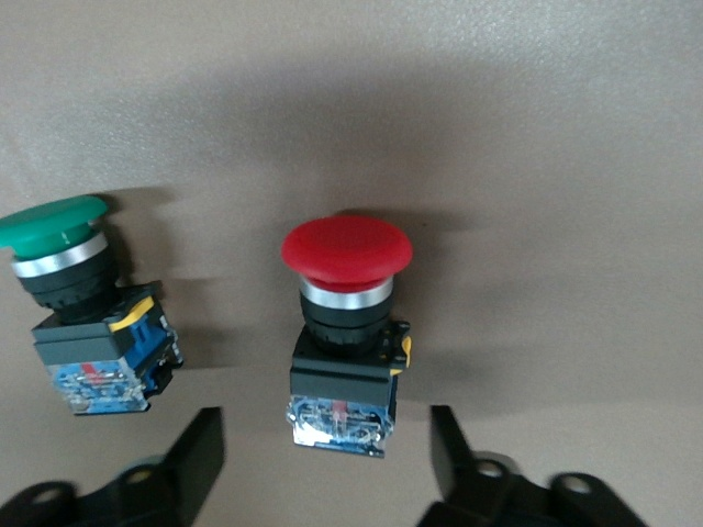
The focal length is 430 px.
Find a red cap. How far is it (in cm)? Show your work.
Position in the image: (343, 253)
Edges: (281, 253), (411, 253)
Size in the image = 411 - 281 = 130 px
Real size ≈ 3.9 cm
Distance from the camera = focal length * real size / size in the image = 430 * 3.9 / 130 = 12.9 cm
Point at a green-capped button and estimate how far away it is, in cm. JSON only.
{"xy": [40, 231], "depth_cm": 13.7}
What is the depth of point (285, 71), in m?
0.132
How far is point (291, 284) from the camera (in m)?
0.163
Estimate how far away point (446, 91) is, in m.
0.128
